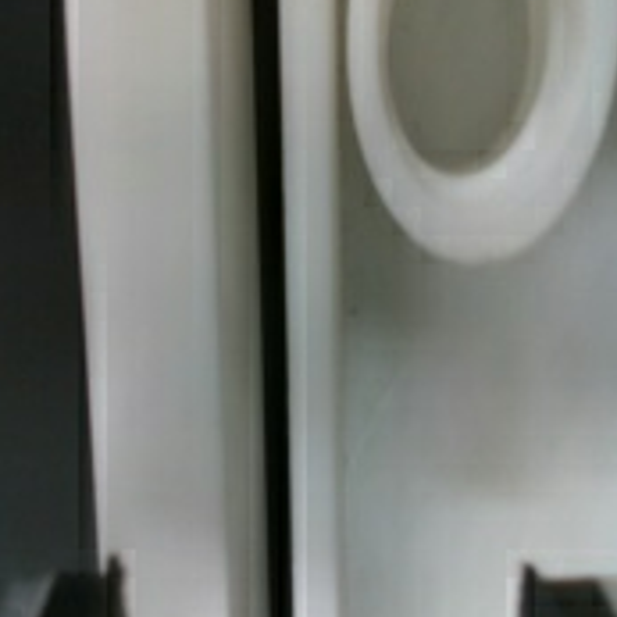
depth at the round socket near x=468, y=83 (millimetres): 99
the surface at x=497, y=344 depth (millimetres): 104
the surface at x=447, y=119 z-depth (millimetres): 100
further back: the surface at x=394, y=547 or the surface at x=326, y=5: surface at x=394, y=547
more distant of the surface at x=73, y=493 / the surface at x=326, y=262: surface at x=73, y=493
measured distance the surface at x=465, y=490 to the round socket near x=468, y=83 (millimetres): 42
camera-to-surface at x=465, y=490 distance (millimetres): 107
line length the surface at x=497, y=344 to the surface at x=326, y=262 (millimetres): 38
